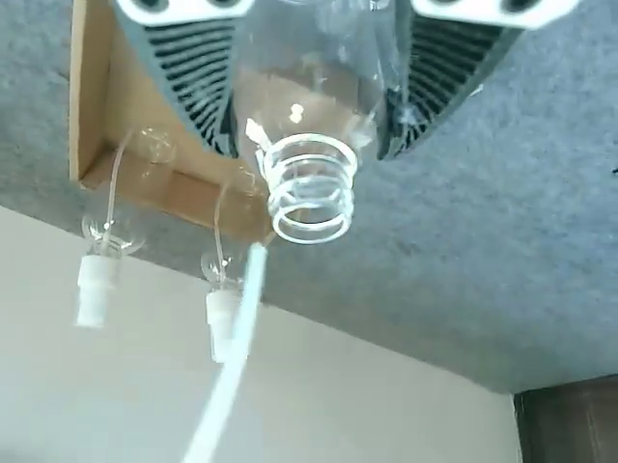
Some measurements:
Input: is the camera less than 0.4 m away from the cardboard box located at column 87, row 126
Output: Yes.
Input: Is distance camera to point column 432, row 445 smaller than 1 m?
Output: Yes.
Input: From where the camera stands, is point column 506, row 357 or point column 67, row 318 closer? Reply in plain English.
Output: Point column 67, row 318 is closer.
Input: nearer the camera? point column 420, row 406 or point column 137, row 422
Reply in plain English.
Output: It looks like point column 137, row 422 is nearer.
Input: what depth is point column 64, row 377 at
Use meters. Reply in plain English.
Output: 0.393 m from the camera.
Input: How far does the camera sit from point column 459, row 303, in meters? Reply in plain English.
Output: Roughly 0.484 m from the viewpoint.
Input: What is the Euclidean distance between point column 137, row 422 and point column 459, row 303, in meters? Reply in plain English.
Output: That's roughly 0.352 m.
